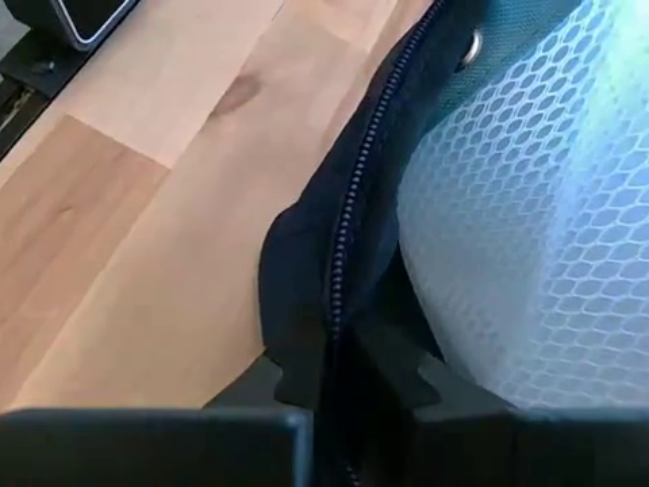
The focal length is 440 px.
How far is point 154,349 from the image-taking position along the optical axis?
0.143m

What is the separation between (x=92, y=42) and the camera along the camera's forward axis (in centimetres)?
15.9

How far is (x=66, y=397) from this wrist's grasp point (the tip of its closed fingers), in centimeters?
9.2

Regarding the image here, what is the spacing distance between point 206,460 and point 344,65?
0.188m

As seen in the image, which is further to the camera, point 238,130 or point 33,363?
point 238,130

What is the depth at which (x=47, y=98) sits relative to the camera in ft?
0.521

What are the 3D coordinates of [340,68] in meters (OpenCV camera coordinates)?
(0.007, -0.077, 0.194)

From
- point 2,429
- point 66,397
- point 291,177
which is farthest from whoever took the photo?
point 291,177

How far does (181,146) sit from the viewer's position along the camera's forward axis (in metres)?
0.166

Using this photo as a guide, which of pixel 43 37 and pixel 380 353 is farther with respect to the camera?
pixel 43 37

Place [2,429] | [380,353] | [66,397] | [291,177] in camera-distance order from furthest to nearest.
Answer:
[291,177] → [66,397] → [380,353] → [2,429]

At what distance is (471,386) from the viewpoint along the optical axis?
0.217 ft

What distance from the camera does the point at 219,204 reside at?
163 millimetres

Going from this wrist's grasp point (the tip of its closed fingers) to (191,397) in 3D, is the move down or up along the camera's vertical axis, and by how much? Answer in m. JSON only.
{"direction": "down", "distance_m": 0.032}

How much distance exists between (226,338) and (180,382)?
20mm

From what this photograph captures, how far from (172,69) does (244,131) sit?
0.131ft

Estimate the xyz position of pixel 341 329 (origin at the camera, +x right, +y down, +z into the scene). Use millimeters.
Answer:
(3, 18, 91)

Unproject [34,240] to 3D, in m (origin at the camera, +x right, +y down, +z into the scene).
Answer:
(-0.100, -0.001, 0.143)

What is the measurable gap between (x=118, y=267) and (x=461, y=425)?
5.26 inches

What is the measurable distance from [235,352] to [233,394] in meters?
0.091

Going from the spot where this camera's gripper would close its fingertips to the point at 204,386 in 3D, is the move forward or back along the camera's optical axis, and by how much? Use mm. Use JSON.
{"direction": "forward", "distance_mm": 34}

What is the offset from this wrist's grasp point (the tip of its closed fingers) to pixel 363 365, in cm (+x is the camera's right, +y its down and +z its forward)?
(0.4, 0.3, -3.1)

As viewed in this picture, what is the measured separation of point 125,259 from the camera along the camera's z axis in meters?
0.149

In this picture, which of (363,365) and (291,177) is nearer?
(363,365)

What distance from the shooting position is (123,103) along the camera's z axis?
0.543 ft

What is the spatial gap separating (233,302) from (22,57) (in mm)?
125

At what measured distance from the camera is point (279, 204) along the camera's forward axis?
6.63 inches
